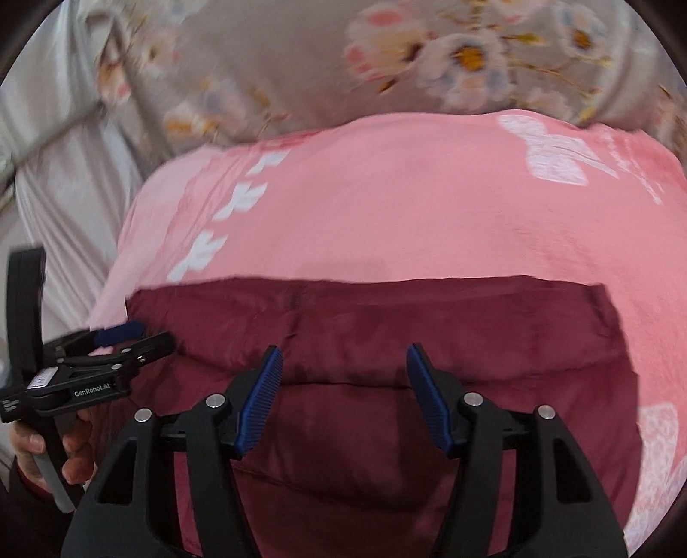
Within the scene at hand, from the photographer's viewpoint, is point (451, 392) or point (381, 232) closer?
point (451, 392)

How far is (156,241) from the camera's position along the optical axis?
0.473 metres

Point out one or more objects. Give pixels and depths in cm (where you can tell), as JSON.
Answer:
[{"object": "pink blanket", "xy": [386, 215], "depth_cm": 32.8}, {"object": "white sheet", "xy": [64, 193]}]

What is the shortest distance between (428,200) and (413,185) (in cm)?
4.4

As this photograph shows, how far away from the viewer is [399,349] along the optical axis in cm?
14.2

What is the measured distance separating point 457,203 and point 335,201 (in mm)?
177

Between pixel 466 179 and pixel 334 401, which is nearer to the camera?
pixel 334 401

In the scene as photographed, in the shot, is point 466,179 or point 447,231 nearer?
point 447,231

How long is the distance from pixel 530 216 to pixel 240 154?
2.158 ft

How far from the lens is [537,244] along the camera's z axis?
8.81 inches

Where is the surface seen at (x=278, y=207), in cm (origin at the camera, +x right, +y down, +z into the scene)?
(-10.9, -11.8, 42.4)

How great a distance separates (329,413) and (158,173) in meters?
0.776

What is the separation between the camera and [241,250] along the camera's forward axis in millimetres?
372

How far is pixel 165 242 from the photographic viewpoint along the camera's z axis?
1.520 feet

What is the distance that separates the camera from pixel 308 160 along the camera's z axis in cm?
49.6

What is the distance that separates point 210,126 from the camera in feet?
1.882

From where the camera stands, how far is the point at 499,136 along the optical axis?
0.384 m

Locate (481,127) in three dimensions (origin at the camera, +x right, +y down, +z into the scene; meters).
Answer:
(0.279, -0.304, 0.419)
